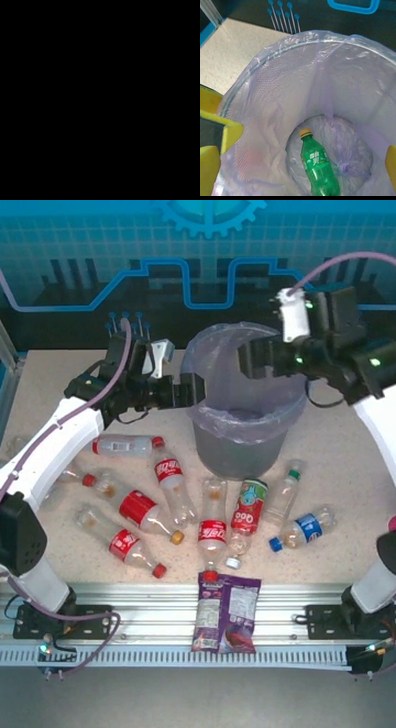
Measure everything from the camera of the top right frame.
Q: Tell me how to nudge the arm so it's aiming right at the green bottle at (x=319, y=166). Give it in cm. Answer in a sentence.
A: Aligning the claw with the green bottle at (x=319, y=166) in the gripper frame takes 4.1 centimeters right and 25.0 centimeters down.
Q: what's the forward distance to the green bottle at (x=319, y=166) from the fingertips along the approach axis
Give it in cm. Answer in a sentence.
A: The approach depth from the fingertips to the green bottle at (x=319, y=166) is about 20.3 centimeters.
